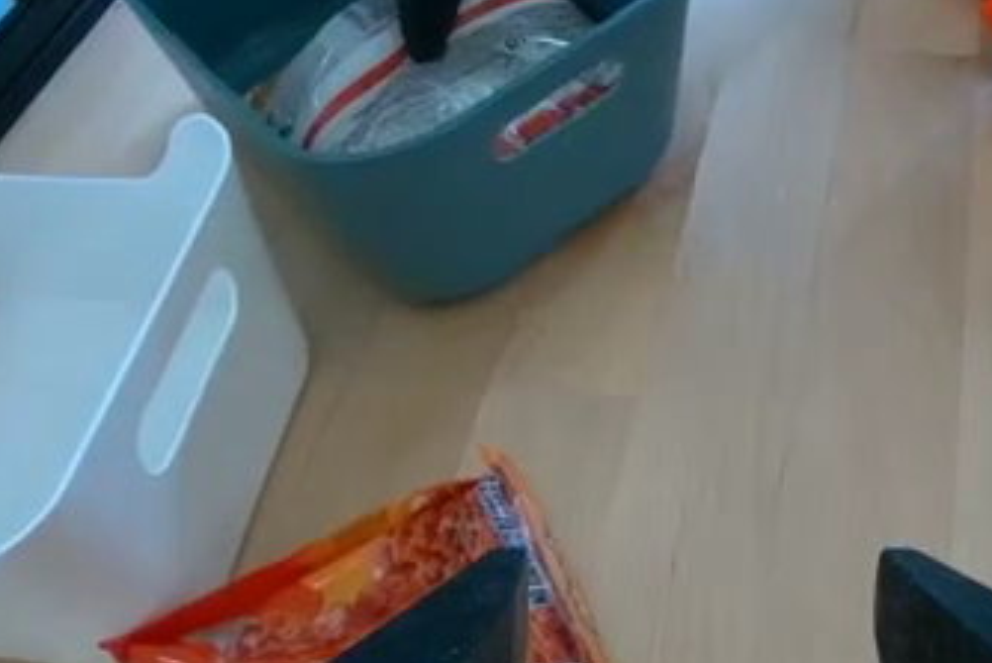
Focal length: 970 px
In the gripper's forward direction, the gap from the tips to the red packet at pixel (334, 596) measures 11.3cm.
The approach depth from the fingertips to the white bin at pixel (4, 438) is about 19.0cm.
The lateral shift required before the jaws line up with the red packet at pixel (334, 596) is 7.9cm to the left.
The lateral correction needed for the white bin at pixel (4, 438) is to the left.
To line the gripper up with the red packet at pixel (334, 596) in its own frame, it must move 6.8cm down.
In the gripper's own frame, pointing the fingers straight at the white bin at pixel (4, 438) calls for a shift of 20.6cm to the left and 5.6cm down.
